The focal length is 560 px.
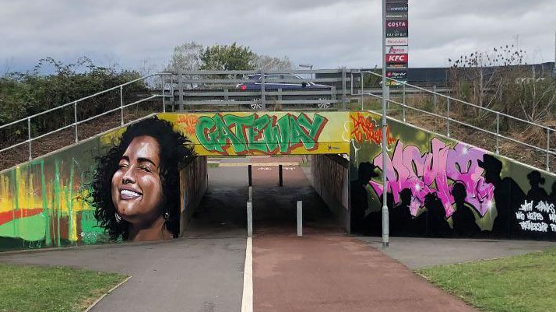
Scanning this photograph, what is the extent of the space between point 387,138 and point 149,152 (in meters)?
7.80

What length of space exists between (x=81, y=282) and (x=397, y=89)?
1500cm

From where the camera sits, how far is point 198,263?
13.7m

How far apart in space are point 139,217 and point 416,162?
9.10m

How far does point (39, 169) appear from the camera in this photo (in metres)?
16.5

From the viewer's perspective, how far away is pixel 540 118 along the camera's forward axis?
20.4 metres

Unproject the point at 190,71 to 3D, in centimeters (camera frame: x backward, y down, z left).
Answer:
(-1922, -293, 303)

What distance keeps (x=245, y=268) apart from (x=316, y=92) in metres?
8.90

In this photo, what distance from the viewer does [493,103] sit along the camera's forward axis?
70.3ft

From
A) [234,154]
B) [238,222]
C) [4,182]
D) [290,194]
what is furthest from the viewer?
[290,194]

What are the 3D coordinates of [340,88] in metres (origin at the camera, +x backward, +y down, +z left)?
(-20.73, -2.50, -2.31)

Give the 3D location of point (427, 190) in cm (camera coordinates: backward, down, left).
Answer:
(-1809, 110, -480)

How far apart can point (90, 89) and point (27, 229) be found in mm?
5887

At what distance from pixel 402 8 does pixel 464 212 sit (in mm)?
14391

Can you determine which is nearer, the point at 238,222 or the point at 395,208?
the point at 395,208

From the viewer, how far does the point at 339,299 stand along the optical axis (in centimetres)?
961

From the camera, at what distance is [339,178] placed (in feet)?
74.4

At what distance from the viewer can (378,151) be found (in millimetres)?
18576

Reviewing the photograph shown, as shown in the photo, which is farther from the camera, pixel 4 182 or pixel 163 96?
pixel 163 96

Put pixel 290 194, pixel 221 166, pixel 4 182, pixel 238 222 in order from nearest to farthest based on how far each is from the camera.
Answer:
pixel 4 182 → pixel 238 222 → pixel 290 194 → pixel 221 166

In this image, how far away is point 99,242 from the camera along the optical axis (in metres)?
17.4

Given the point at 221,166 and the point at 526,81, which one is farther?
the point at 221,166

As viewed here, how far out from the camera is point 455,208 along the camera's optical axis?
17.8m
